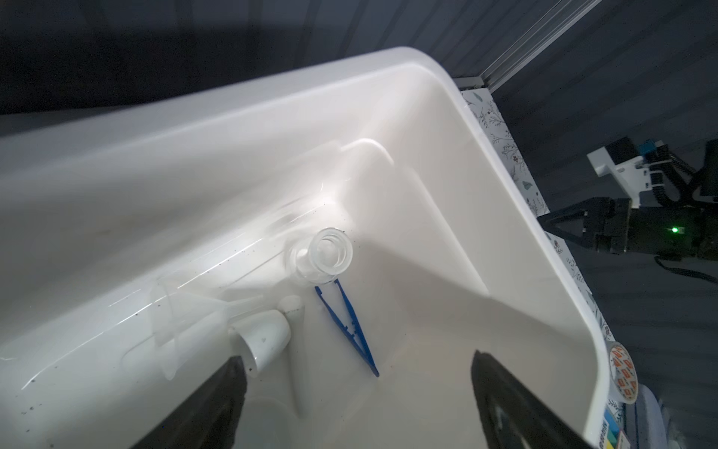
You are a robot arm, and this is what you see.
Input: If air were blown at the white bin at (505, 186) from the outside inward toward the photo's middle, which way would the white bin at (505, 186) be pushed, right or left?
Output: left
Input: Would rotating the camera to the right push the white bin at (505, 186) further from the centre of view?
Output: no
